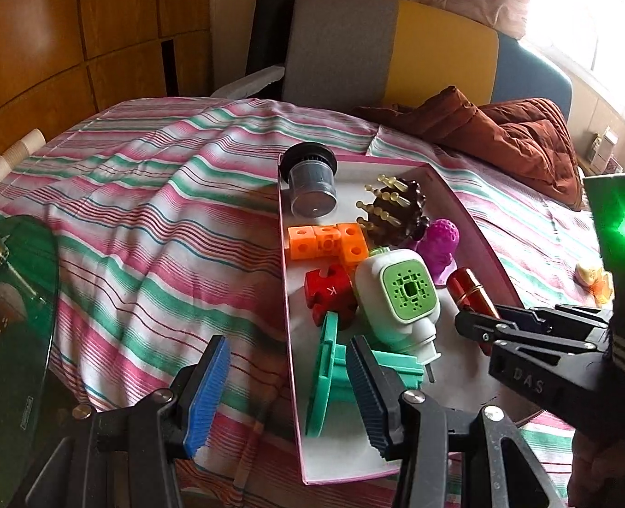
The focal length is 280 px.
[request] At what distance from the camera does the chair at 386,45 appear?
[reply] 30.2 inches
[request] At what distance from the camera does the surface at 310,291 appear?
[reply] 7.6 inches
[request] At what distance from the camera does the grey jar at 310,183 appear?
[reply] 9.5 inches
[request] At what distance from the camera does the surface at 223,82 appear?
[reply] 49.1 inches
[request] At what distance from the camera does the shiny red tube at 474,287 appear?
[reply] 7.3 inches
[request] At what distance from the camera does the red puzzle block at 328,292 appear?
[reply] 7.6 inches
